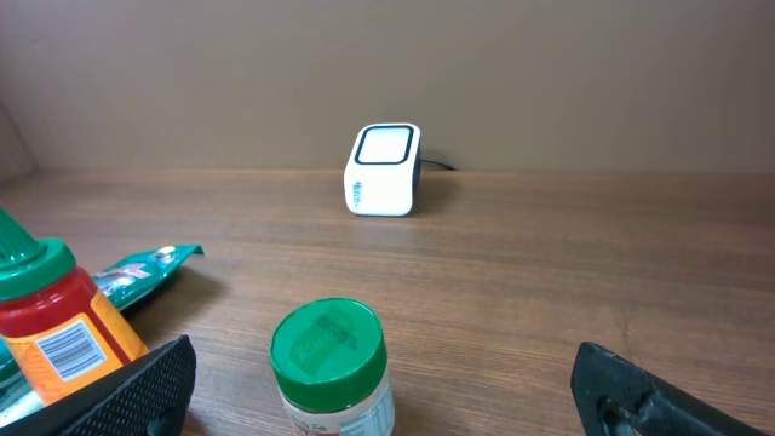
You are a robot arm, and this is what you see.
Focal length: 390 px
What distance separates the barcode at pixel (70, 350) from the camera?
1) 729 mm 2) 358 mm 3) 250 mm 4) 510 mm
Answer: 3)
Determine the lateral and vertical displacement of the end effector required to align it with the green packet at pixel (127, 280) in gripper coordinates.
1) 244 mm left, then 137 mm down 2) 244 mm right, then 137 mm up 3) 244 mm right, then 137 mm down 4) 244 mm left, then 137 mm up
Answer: 1)
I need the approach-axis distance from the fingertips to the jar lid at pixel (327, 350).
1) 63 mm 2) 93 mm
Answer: 2)
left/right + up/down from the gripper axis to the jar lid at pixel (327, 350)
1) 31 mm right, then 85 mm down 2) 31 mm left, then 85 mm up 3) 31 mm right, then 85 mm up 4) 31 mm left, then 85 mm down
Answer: 4)
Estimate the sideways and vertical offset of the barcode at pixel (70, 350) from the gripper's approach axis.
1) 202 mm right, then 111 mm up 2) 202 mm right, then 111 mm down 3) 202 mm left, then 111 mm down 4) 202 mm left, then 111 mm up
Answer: 3)
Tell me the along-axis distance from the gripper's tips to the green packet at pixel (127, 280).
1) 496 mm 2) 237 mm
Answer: 2)
